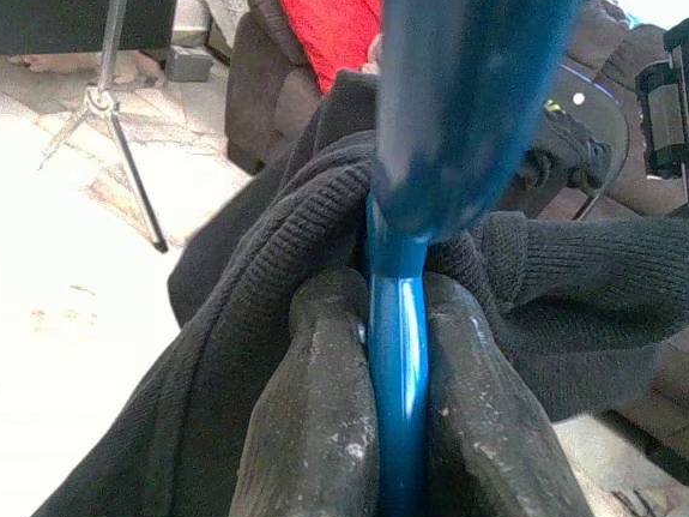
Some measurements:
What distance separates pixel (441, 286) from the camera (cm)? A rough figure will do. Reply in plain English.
Pixel (441, 286) appears at a camera distance of 9 cm.
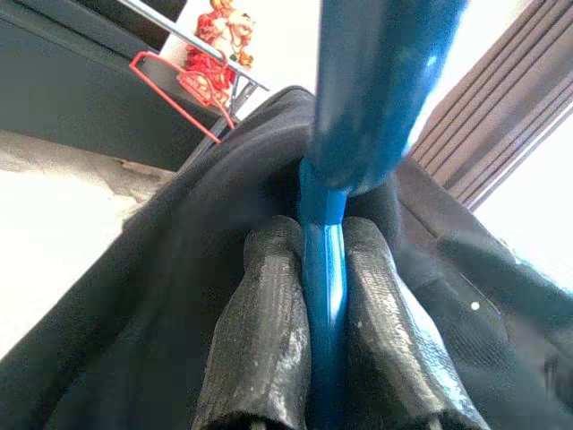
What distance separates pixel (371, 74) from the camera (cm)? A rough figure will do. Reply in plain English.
Pixel (371, 74) appears at a camera distance of 5 cm.
